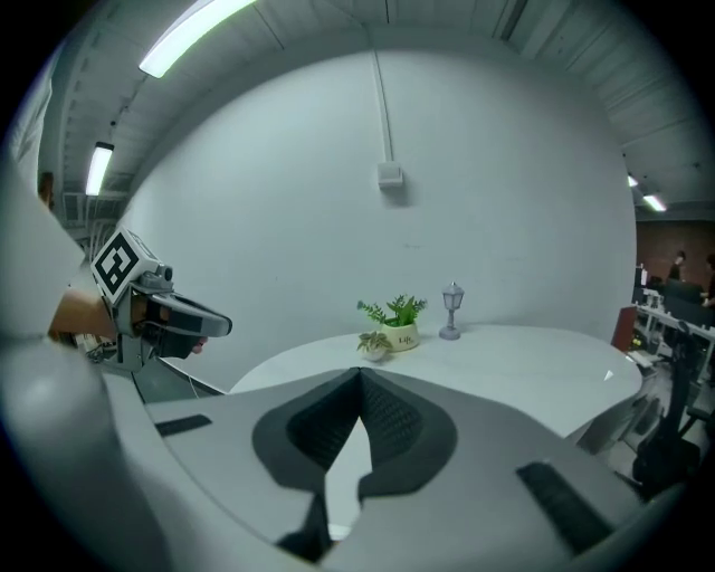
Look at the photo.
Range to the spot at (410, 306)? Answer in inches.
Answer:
Somewhere near 19.4 in.
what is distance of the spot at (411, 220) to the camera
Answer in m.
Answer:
Estimated at 0.600 m.
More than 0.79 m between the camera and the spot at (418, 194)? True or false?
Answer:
False.
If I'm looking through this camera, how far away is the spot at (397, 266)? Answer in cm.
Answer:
That's 63.6 cm.
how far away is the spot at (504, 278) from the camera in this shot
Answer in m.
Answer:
It's 0.568 m away.
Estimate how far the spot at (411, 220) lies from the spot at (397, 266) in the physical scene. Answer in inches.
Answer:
They're about 7.2 in apart.
